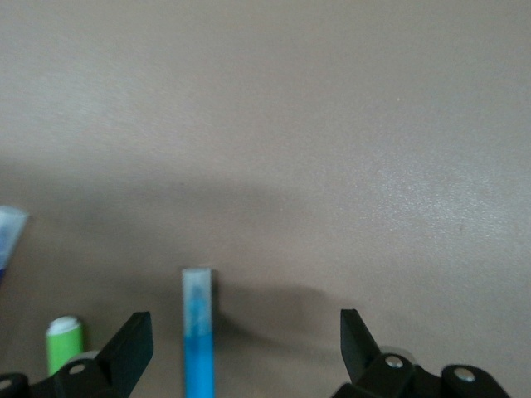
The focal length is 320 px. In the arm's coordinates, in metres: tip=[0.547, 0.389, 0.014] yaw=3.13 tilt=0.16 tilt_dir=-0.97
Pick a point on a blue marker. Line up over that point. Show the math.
Blue marker: pixel (196, 278)
Going straight down, the gripper lands at: (250, 308)
Offset right in the picture ≈ -0.029 m
Offset up in the picture ≈ 0.017 m
Picture right, in the arm's axes = (cos(yaw), sin(yaw)) = (cos(3.13), sin(3.13)) = (-1.000, 0.012)
Picture up, in the arm's axes = (-sin(yaw), cos(yaw)) = (-0.012, -1.000)
Move = offset right * picture right + offset up * picture up = -0.029 * (-1.000, 0.012) + 0.017 * (-0.012, -1.000) = (0.029, -0.017) m
Target = tip + move = (0.547, 0.389) + (0.029, -0.017) = (0.576, 0.372) m
Distance to move = sqrt(0.029^2 + (-0.017)^2) = 0.034 m
Lined up already (within 0.02 m)? 0.034 >= 0.02, so no
